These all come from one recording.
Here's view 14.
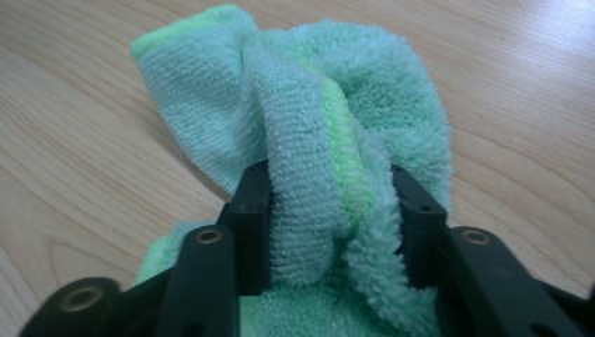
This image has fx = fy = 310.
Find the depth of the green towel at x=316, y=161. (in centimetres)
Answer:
Looks like 7.9 cm.
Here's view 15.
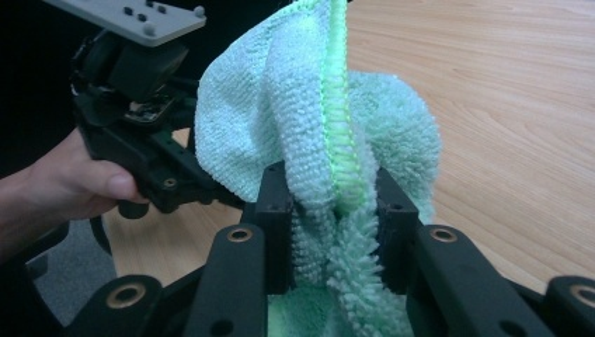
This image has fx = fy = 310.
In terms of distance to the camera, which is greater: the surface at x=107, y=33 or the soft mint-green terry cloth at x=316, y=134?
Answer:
The surface at x=107, y=33.
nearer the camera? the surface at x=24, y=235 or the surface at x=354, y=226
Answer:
The surface at x=354, y=226 is in front.
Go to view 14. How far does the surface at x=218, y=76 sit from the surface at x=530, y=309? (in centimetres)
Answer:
9.7 cm
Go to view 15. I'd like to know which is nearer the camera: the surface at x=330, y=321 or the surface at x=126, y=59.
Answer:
Pretty sure it's the surface at x=330, y=321.
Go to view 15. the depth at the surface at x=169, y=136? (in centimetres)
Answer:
Somewhere near 18.8 cm.
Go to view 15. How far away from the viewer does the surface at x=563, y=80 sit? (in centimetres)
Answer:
Its depth is about 28.1 cm.
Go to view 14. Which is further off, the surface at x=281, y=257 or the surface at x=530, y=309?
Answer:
The surface at x=281, y=257.
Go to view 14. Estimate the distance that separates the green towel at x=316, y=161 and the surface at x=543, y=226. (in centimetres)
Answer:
They're about 9.3 cm apart.
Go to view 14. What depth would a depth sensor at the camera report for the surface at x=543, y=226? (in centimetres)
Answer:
About 11.0 cm.
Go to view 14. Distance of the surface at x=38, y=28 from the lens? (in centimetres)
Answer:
18.9 cm or so.
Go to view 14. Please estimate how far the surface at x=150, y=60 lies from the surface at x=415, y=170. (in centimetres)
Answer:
Around 9.5 cm, point to point.
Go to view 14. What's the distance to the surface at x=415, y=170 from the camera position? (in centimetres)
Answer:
About 9.5 cm.
